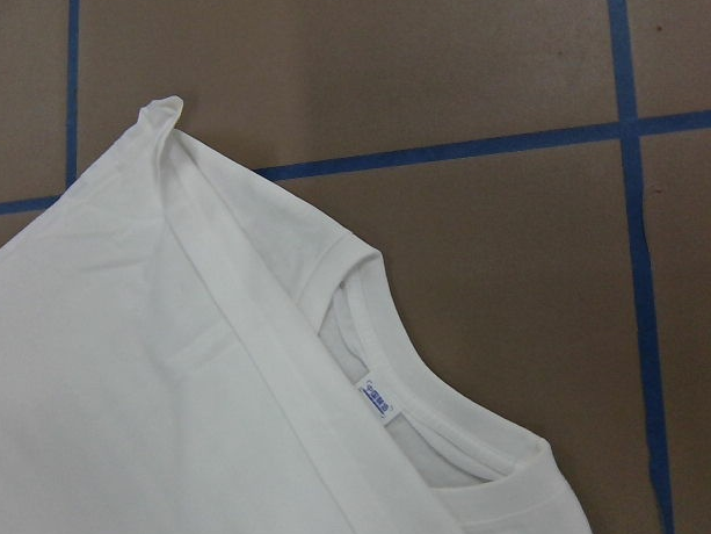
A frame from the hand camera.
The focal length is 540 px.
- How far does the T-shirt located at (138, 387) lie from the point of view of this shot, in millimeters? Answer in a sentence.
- From where the picture was taken, the T-shirt located at (138, 387) is about 359 mm away.
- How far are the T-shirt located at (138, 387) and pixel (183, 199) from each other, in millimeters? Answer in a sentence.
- In the real scene, the T-shirt located at (138, 387) and pixel (183, 199) are separated by 129 mm, point to point.
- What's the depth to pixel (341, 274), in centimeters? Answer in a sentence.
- Relative to the camera, pixel (341, 274) sits at a depth of 33.5 cm.
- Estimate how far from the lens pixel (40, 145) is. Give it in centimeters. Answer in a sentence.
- The estimated depth of pixel (40, 145) from the camera is 42.7 cm.
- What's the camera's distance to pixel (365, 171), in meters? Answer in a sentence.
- From where the picture was taken, pixel (365, 171) is about 0.347 m away.
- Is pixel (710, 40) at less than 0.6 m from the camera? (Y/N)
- Y
